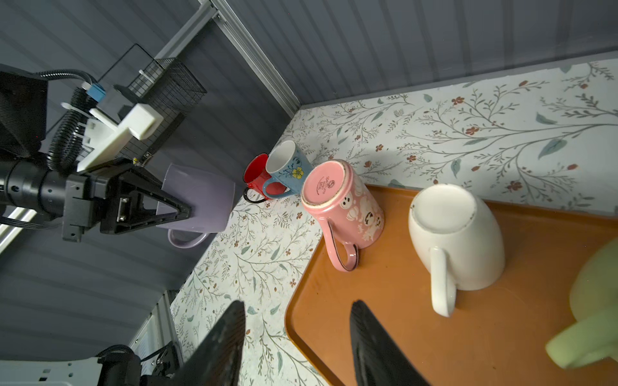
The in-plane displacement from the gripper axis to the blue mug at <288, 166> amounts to 2.5 cm left and 6.4 cm down.
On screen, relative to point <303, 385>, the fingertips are higher.
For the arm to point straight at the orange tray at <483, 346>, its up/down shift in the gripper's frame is 13.2 cm down.
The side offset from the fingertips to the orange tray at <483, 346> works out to 17.7 cm right.
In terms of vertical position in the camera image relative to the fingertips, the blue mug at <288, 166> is further up.
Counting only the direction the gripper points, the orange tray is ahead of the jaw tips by 6.3 cm.
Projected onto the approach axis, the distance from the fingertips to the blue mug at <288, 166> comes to 33.6 cm.
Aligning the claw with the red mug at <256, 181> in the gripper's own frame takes 10.5 cm left and 12.2 cm down.
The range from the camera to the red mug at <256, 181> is 50.7 cm.
